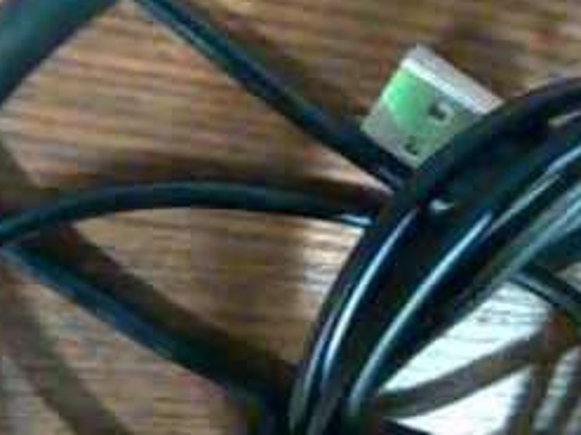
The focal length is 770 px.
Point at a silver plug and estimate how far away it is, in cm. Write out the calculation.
Position in the image: (426, 106)
Edges: (399, 157), (458, 71)
Size in pixels = sqrt((458 - 399)^2 + (157 - 71)^2) = 104 px
Physical size: about 1.2 cm
Distance from the camera = focal length * physical size / size in pixels = 770 * 1.2 / 104 = 8.9 cm
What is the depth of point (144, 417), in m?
0.095
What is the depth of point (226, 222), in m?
0.092
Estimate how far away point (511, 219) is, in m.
0.079
